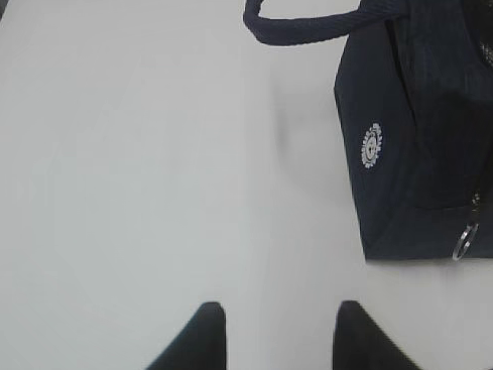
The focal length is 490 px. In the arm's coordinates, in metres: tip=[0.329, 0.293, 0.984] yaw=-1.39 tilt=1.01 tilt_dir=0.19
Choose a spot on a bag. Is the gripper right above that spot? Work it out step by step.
Bag: at (442, 132)
Going straight down, the gripper lands: below the image
Offset right in the image: about 0.096 m
Offset up in the image: about 0.161 m
Image right, in the arm's axes = (cos(yaw), sin(yaw)) = (cos(-1.39), sin(-1.39)) = (0.180, -0.984)
Image up, in the arm's axes = (-sin(yaw), cos(yaw)) = (0.984, 0.180)
Move = offset right * image right + offset up * image up = 0.096 * (0.180, -0.984) + 0.161 * (0.984, 0.180) = (0.176, -0.065) m
Goal = tip + move = (0.329, 0.293) + (0.176, -0.065) = (0.505, 0.228) m
Distance to move = sqrt(0.176^2 + (-0.065)^2) = 0.188 m
Lined up (within 0.02 m)? 0.188 >= 0.02, so no
